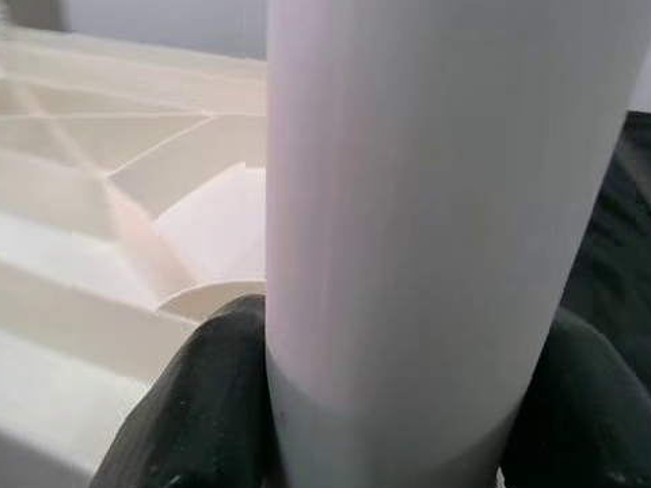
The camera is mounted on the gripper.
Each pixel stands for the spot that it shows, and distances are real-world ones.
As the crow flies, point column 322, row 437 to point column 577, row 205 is 3.8 centimeters.
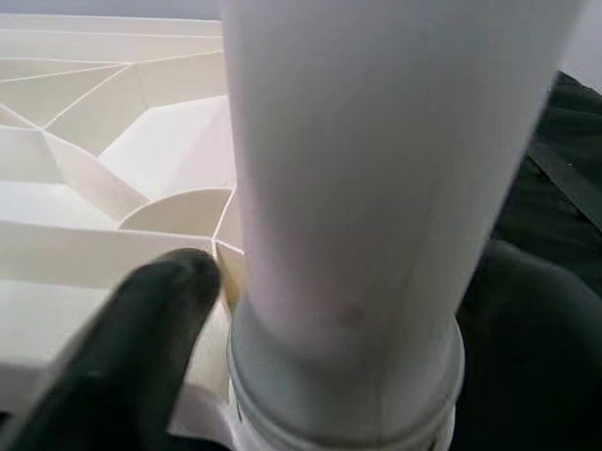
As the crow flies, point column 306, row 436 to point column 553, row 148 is 22.9 centimeters.
